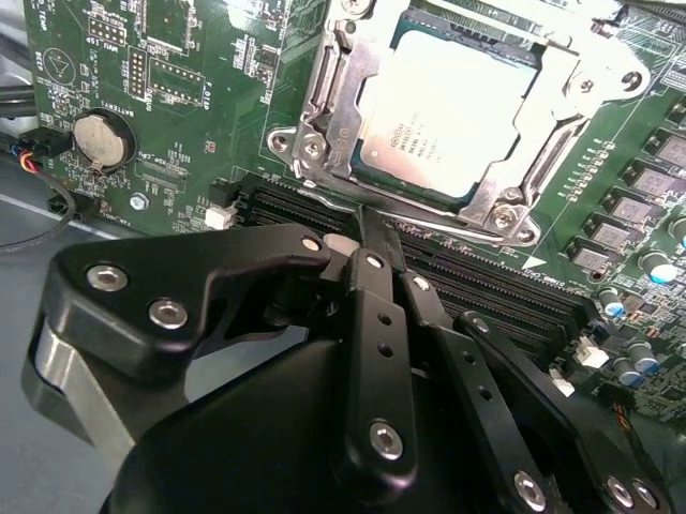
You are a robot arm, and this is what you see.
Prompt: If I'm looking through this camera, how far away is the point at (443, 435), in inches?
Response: 3.1

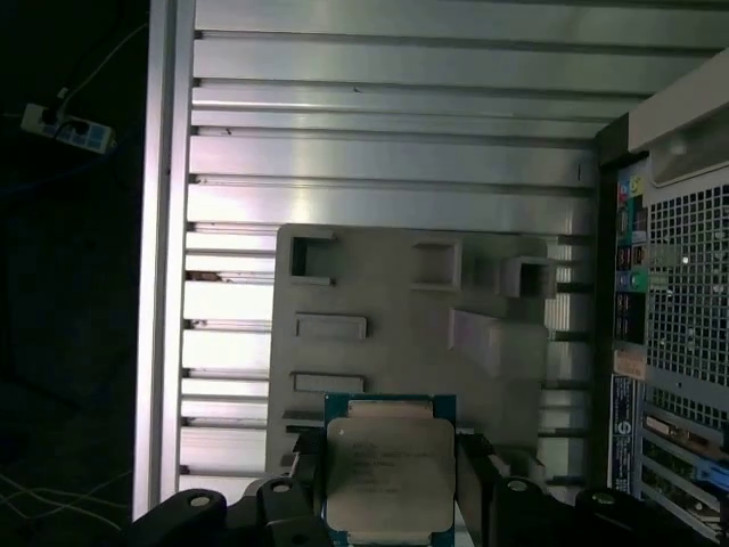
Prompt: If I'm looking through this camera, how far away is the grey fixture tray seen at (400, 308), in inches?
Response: 14.2

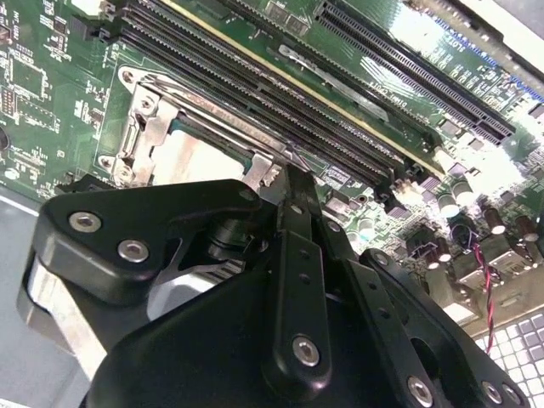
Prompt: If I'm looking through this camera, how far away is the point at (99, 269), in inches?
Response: 2.6

